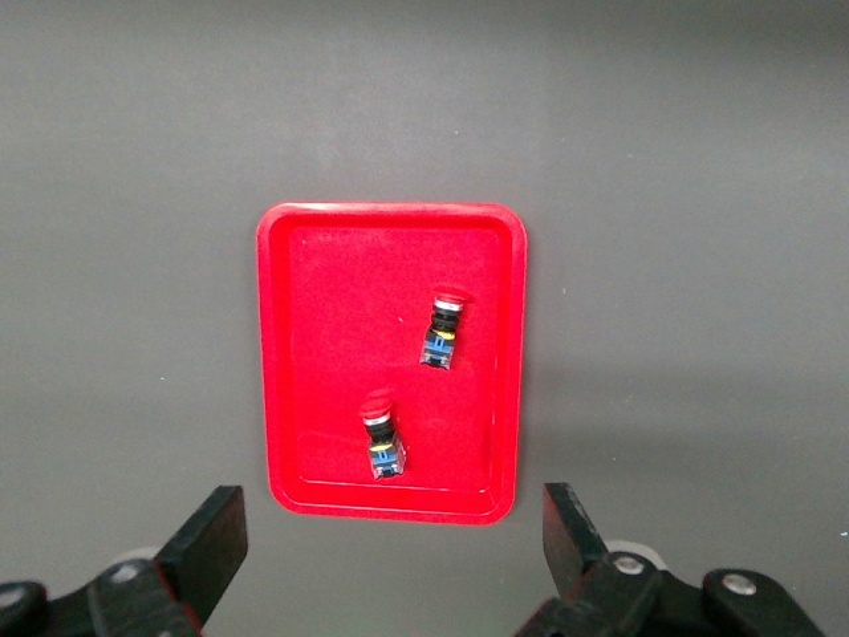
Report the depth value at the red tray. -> Approx. 536 millimetres.
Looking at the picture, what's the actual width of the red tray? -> Approx. 267 millimetres.
